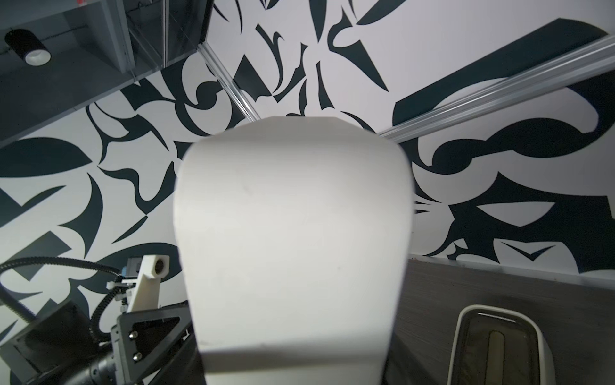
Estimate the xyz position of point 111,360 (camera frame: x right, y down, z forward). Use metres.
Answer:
(-0.224, 0.188, 0.261)

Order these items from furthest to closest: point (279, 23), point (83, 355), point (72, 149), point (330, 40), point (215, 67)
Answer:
1. point (215, 67)
2. point (72, 149)
3. point (279, 23)
4. point (330, 40)
5. point (83, 355)

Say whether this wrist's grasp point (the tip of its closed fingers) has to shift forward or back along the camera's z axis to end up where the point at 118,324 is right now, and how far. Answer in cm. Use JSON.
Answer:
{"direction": "forward", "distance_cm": 13.6}

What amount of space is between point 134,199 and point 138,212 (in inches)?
1.35

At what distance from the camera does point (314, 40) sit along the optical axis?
48.1cm

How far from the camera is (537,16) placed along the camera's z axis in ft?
0.915

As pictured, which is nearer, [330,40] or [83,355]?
[83,355]

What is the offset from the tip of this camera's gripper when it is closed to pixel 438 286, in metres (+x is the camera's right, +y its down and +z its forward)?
(0.392, 0.188, 0.499)

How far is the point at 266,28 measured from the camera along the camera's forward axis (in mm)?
540

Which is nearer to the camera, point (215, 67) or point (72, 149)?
point (72, 149)

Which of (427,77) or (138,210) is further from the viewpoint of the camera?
(138,210)

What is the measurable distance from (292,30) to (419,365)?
59.4 cm

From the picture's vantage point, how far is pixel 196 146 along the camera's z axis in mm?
61

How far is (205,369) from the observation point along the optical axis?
7.2 centimetres

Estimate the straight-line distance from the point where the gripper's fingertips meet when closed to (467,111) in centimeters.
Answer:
44.8

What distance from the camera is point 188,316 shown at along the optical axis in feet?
0.787

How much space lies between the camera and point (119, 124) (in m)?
0.607

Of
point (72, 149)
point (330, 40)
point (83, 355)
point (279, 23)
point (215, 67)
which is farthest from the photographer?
point (215, 67)

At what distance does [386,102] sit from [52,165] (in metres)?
0.808

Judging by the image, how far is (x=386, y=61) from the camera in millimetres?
418

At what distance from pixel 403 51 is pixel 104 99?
75.3 centimetres

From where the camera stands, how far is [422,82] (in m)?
0.403

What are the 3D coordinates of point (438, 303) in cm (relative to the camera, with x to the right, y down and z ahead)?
(37.3, 26.6, 56.1)

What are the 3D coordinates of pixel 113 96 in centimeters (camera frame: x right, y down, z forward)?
(-51.4, -25.9, 60.7)

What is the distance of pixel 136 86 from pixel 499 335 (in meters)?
1.030

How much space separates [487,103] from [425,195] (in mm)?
256

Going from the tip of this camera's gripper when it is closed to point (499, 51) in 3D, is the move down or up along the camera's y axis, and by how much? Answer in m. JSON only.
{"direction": "up", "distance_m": 0.247}
